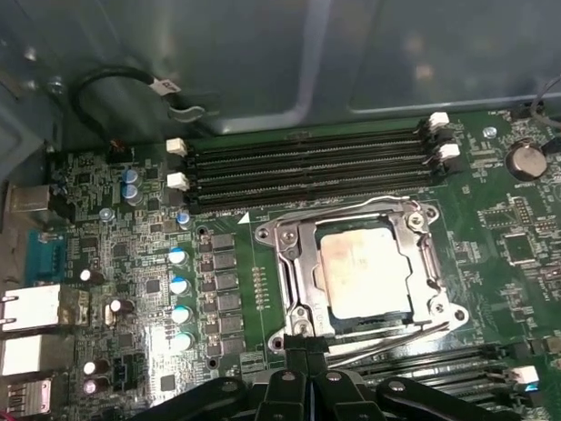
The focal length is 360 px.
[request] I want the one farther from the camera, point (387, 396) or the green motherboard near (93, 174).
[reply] The green motherboard near (93, 174).
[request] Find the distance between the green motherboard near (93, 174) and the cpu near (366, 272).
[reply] 0.161 m.
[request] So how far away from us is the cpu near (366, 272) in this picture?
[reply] 0.182 m.
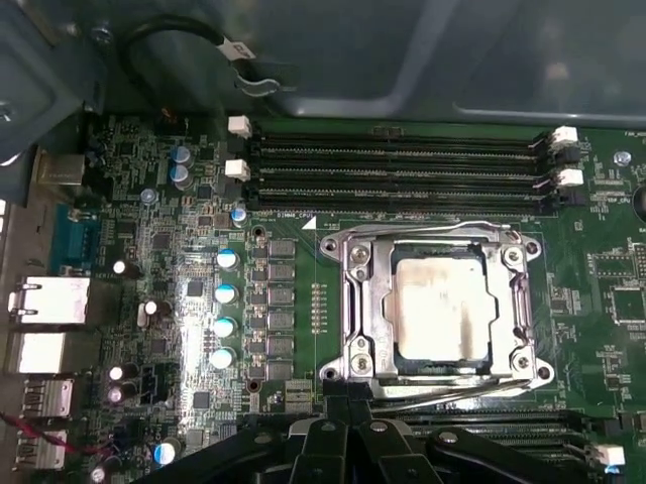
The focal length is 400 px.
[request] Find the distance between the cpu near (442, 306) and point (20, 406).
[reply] 0.170 m.
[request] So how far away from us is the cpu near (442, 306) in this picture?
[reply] 0.172 m.
